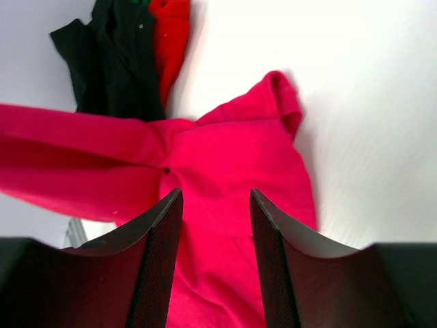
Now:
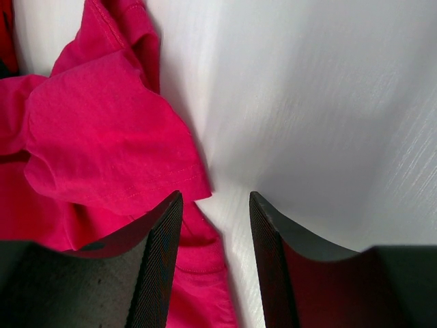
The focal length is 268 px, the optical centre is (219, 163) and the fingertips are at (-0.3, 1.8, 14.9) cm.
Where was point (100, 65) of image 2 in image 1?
[259, 125]
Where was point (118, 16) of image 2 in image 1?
[279, 97]
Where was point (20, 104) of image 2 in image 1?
[171, 137]
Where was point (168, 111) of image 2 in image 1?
[300, 166]
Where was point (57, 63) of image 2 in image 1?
[207, 115]
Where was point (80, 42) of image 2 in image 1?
[236, 106]
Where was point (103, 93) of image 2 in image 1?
[253, 143]
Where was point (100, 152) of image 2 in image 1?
[229, 183]
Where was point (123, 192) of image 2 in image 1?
[235, 216]
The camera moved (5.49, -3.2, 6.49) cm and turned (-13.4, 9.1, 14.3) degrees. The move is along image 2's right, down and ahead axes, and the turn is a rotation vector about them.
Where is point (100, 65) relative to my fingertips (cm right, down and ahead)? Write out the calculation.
Same point in image 1: (259, 125)
Lens distortion: small
With the camera's turn undone = (259, 125) rotated by (13.4, -9.1, -14.3) degrees = (198, 55)
Disparity in x = 198 - 100 = 98 px
Pixels from centre = 198 - 219 = -21 px
Depth = (focal length · move right - pixels from centre · move ahead) / disparity = (268 · 5.49 - (-21) · 6.49) / 98 = (1471.32 - (-136.29)) / 98 = 1607.61 / 98 = 16.4 cm
Right of the camera = (x - centre x) · depth / focal length = (100 - 219) · 16.4 / 268 = -7.3 cm
Down from the camera = (y - centre y) · depth / focal length = (65 - 163) · 16.4 / 268 = -6.0 cm
Offset = (right, down, depth) - fingertips = (-7.3, -6.0, 16.4) - (-0.3, 1.8, 14.9) = (-7.0, -7.8, 1.5) cm
Between the fingers? no
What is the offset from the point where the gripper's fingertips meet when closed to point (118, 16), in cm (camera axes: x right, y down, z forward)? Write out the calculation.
Same point in image 1: (279, 97)
Lens distortion: small
With the camera's turn undone = (279, 97) rotated by (13.4, -9.1, -14.3) degrees = (212, 19)
Disparity in x = 212 - 118 = 94 px
Pixels from centre = 212 - 219 = -7 px
Depth = (focal length · move right - pixels from centre · move ahead) / disparity = (268 · 5.49 - (-7) · 6.49) / 94 = (1471.32 - (-45.43)) / 94 = 1516.75 / 94 = 16.1 cm
Right of the camera = (x - centre x) · depth / focal length = (118 - 219) · 16.1 / 268 = -6.1 cm
Down from the camera = (y - centre y) · depth / focal length = (16 - 163) · 16.1 / 268 = -8.8 cm
Offset = (right, down, depth) - fingertips = (-6.1, -8.8, 16.1) - (-0.3, 1.8, 14.9) = (-5.8, -10.6, 1.2) cm
Between the fingers? no
